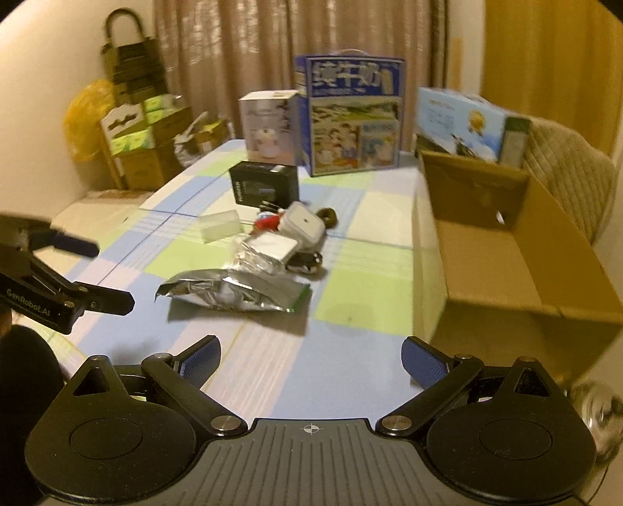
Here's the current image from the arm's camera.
**Is the white square box at (x=272, y=245) nearer the camera than the black box at (x=265, y=186), or is it the reverse? Reply in plain English.**
Of the white square box at (x=272, y=245) and the black box at (x=265, y=186), the camera is closer to the white square box.

**Who's farther from the camera here, the crumpled silver foil bag or the small black toy car? Reply in plain English.**
Between the crumpled silver foil bag and the small black toy car, the more distant from the lens is the small black toy car.

**Is it the tall blue milk carton or the open cardboard box at (x=505, y=249) that's farther from the camera? Reply in plain English.**
Of the tall blue milk carton and the open cardboard box at (x=505, y=249), the one with the larger depth is the tall blue milk carton.

**Estimate the black box at (x=265, y=186)'s real width, not how big it looks in the image. No need to be exact. Reply in plain English.**
The real-world width of the black box at (x=265, y=186) is close to 7 cm.

